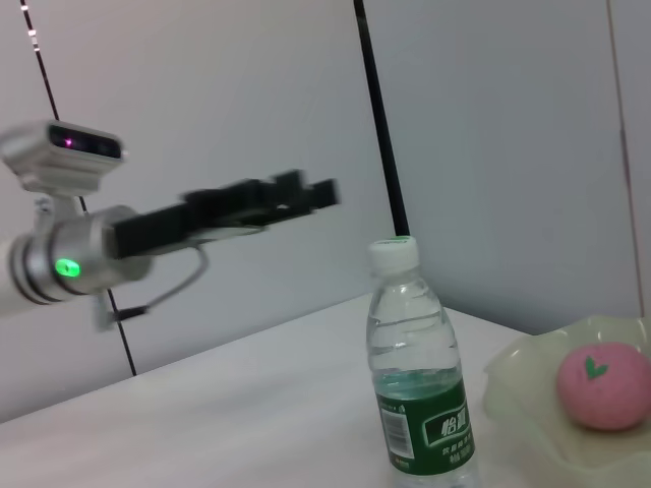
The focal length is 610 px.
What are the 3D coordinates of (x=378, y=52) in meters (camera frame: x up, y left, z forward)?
(0.255, -0.061, 0.814)

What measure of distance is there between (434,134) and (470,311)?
23.4cm

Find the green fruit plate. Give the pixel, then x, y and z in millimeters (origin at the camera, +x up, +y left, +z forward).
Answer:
(519, 390), at (-110, -142, 471)

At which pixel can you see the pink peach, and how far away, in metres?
(607, 386), 0.434 metres

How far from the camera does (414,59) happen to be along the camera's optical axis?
74.5 centimetres

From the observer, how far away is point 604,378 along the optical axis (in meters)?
0.437

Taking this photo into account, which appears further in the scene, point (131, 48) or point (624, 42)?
point (131, 48)

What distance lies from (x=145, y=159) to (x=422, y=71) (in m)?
0.349

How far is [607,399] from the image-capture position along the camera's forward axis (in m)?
0.432

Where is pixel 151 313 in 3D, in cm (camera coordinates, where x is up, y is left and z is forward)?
(-8.6, 22.9, 78.1)

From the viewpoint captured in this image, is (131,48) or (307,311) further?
(307,311)

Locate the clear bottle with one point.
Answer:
(419,371)

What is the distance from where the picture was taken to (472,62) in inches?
25.61

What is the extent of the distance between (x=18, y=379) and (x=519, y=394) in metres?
0.561

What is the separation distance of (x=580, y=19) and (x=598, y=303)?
0.257 metres

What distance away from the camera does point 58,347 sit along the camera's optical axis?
73.2cm

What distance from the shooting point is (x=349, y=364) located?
0.670 metres

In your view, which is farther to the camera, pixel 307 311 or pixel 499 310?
pixel 307 311

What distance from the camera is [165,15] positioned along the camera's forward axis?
736 mm

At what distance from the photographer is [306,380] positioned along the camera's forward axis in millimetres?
651
